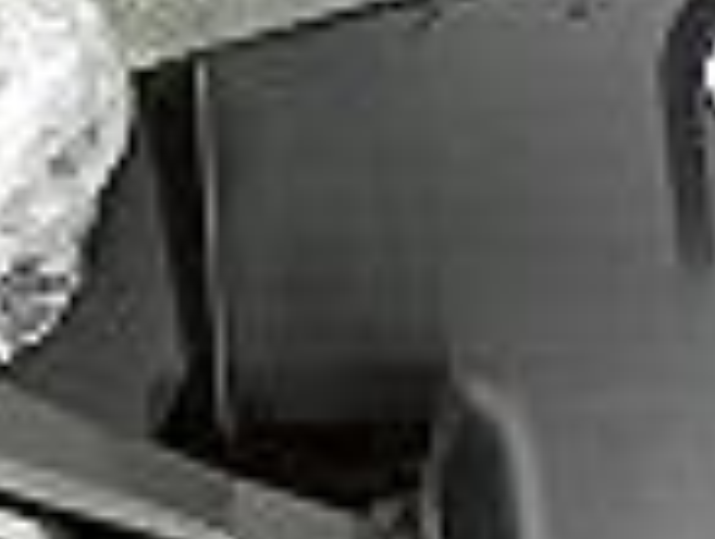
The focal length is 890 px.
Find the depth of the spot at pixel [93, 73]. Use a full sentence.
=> The depth of the spot at pixel [93, 73] is 46.8 centimeters.
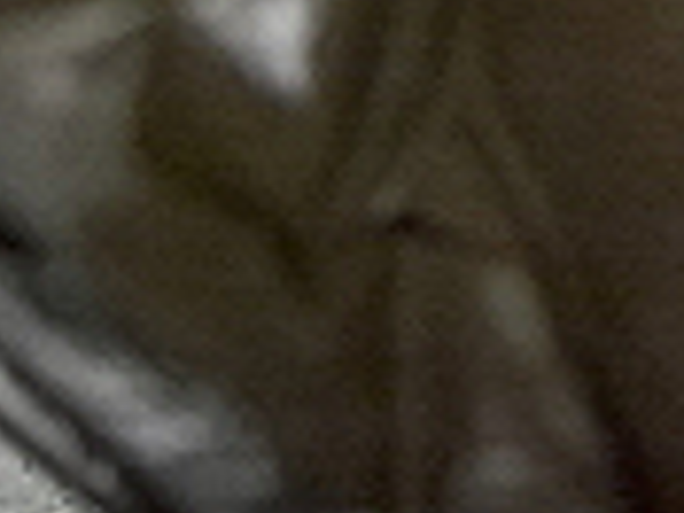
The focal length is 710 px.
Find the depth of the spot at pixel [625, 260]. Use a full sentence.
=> The depth of the spot at pixel [625, 260] is 9.5 centimeters.
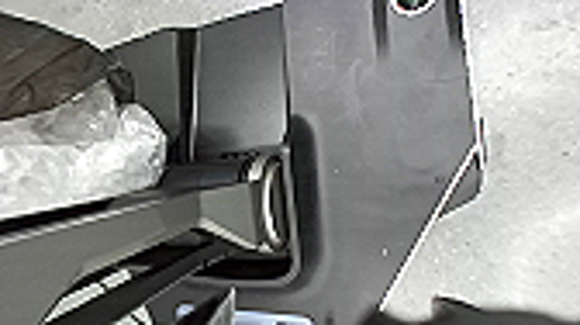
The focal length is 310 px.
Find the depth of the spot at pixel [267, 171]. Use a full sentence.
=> The depth of the spot at pixel [267, 171] is 34.7 centimeters.
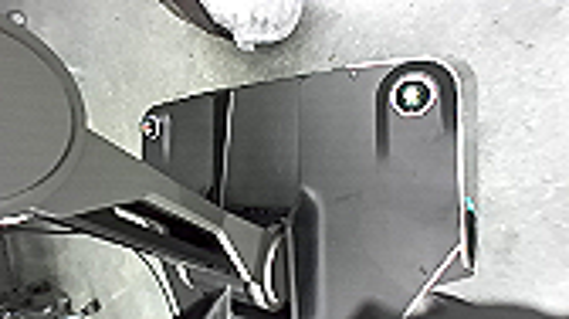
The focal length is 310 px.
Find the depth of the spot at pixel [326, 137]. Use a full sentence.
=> The depth of the spot at pixel [326, 137] is 46.2 centimeters.
